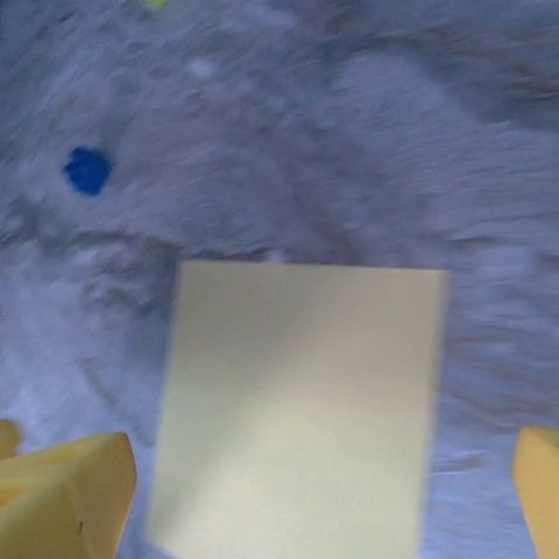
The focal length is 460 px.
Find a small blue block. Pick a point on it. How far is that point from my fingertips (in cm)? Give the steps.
Where the fingertips would meet: at (324, 452), depth ≈ 9.3 cm
Small blue block: at (86, 170), depth ≈ 39.3 cm
Ahead = object depth - fingertip depth = 39.3 - 9.3 = 30.0 cm
Right of the fingertips ≈ -20.4 cm
Down from the fingertips ≈ -13.1 cm
Distance = √(ahead² + right² + down²) = √(30.0² + (-20.4)² + (-13.1)²) = 38.6 cm
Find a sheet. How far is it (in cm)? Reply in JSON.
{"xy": [302, 408], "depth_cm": 25.4}
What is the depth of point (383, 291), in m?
0.234
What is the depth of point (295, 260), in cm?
27.0
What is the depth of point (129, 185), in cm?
38.3
